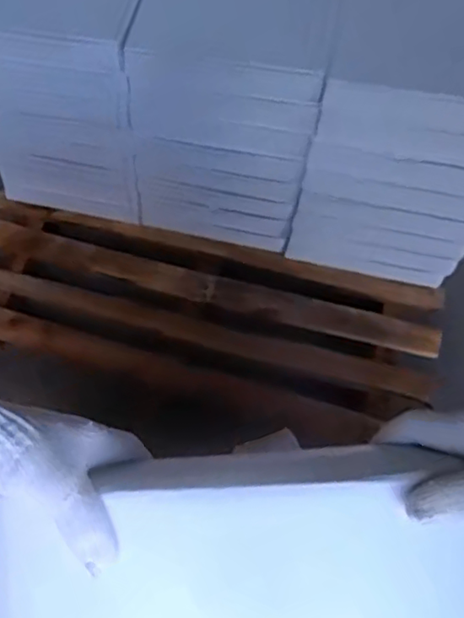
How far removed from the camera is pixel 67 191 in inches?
51.84

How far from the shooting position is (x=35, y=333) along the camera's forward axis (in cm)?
125.7

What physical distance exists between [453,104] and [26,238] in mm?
861

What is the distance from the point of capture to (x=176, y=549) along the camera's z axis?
1.375 feet

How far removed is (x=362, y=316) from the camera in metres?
1.32

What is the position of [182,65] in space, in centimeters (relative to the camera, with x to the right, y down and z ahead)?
(-8.0, -38.4, 100.2)

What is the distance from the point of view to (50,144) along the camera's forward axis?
1.19 m

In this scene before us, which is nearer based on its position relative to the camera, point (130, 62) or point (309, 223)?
point (130, 62)

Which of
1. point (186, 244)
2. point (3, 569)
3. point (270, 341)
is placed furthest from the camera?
point (186, 244)

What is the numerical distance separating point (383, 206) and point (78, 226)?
64.0cm

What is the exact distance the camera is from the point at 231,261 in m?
1.37

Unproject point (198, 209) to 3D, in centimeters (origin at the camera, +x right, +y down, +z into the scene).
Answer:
(-7.1, -20.2, 129.3)

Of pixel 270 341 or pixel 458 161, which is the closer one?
pixel 458 161

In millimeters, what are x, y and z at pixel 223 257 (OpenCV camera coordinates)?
(-21, -110, 1367)

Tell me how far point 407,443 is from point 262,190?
811 millimetres

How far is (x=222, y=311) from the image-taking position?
51.15 inches

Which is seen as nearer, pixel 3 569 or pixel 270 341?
pixel 3 569

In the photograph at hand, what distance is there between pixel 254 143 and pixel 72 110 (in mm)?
329

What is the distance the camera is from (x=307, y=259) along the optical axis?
133.4cm

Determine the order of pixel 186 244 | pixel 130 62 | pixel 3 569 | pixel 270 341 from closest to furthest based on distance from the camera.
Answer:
1. pixel 3 569
2. pixel 130 62
3. pixel 270 341
4. pixel 186 244

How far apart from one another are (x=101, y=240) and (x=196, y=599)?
1.01 meters

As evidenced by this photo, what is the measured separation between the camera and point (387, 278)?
1330 millimetres

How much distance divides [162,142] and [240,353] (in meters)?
0.42
